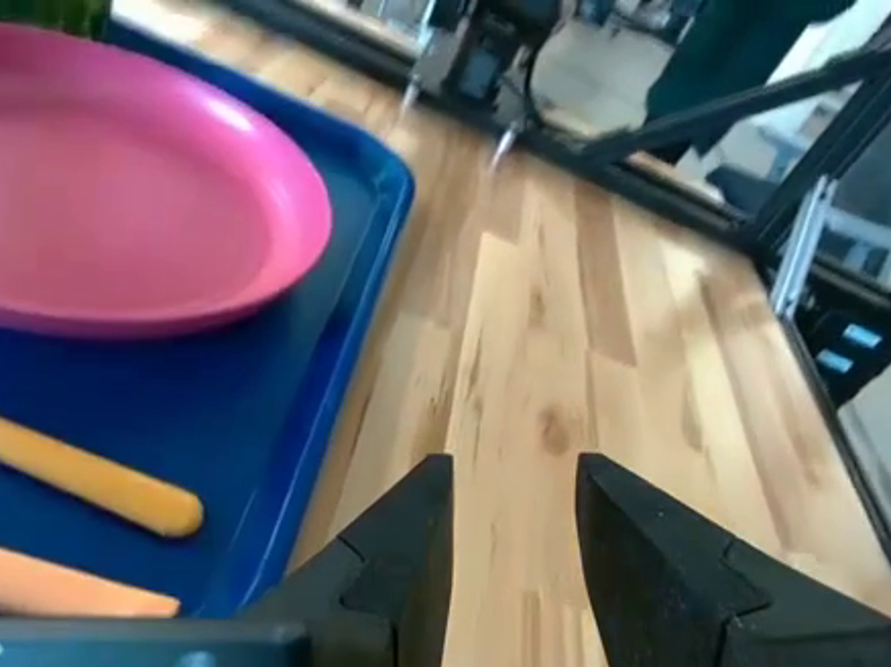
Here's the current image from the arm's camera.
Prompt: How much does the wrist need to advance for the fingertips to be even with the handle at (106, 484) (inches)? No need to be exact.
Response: Approximately 5 in

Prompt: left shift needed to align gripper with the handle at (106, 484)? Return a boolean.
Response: True

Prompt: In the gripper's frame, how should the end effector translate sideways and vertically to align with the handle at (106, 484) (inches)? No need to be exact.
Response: Left by 6 in, down by 3 in

